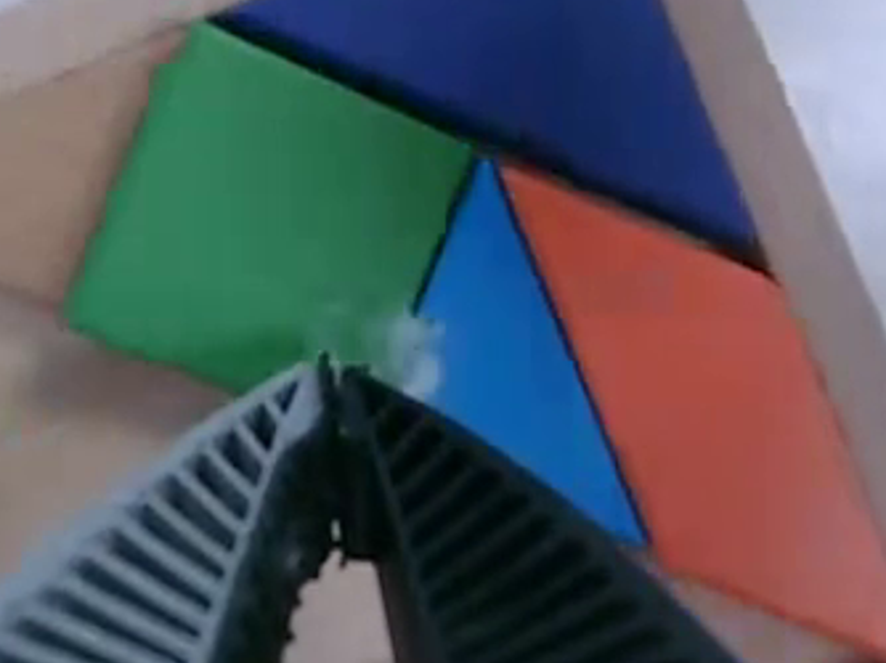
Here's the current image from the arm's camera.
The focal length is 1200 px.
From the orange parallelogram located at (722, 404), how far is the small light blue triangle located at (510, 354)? 25 mm.
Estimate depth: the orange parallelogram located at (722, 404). 138 mm.
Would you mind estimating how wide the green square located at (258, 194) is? 37 mm.
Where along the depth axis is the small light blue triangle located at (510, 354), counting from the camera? 137 mm.
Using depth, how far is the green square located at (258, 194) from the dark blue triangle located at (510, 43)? 34 mm.
